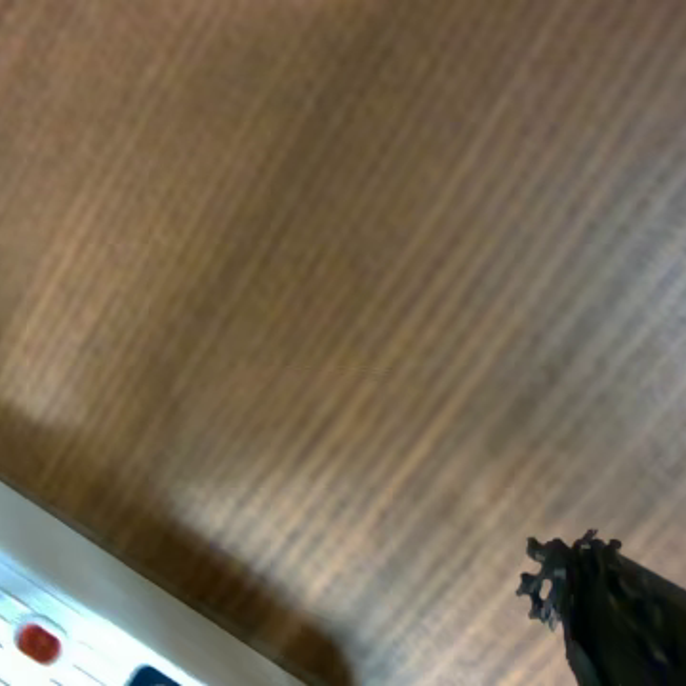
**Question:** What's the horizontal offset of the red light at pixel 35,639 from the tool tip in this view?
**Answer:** left by 3.7 centimetres

